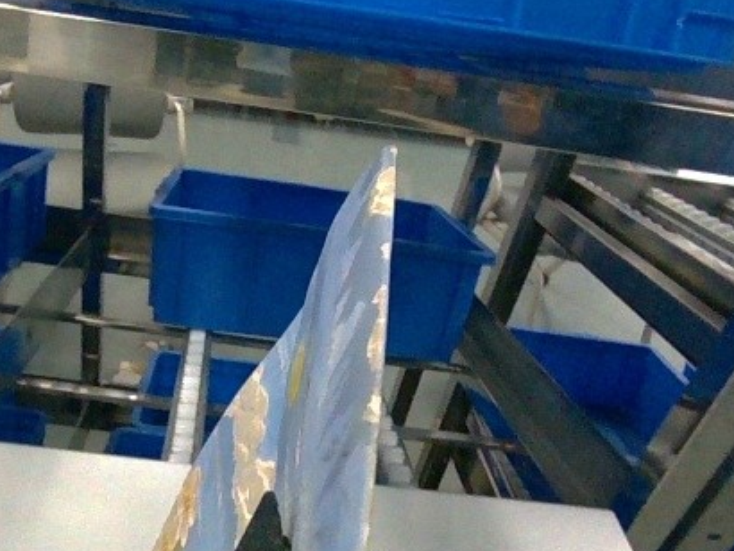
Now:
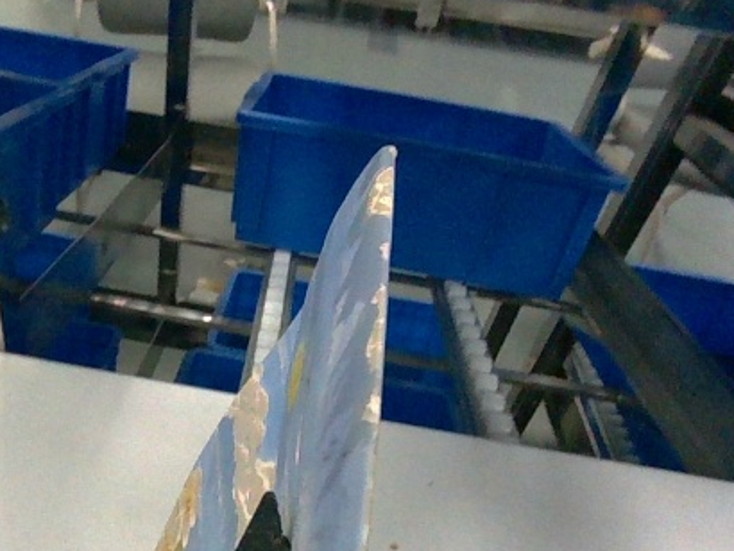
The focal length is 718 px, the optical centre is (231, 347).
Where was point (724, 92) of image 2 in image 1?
[570, 176]
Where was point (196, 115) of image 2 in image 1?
[111, 208]
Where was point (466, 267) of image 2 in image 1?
hidden
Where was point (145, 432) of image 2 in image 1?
[76, 499]
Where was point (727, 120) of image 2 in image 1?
[575, 201]
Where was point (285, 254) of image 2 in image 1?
[200, 333]
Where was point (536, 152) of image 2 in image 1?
[421, 233]
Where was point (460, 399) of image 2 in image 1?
hidden
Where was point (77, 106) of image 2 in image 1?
[0, 204]
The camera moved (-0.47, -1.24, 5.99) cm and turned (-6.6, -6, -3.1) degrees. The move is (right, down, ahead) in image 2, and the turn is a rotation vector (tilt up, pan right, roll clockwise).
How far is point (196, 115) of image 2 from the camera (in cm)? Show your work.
Same point in image 1: (111, 208)
Lens distortion: small
Without the rotation = (111, 208) rotated by (6.6, 6, 3.1) degrees = (195, 118)
Parallax in y = 118 - 115 = 3 px, too small to triangulate
Depth by eye ≈ 114.1 cm
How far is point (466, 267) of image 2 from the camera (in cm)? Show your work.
Same point in image 1: hidden, so can't triangulate
Depth by eye ≈ 90.7 cm
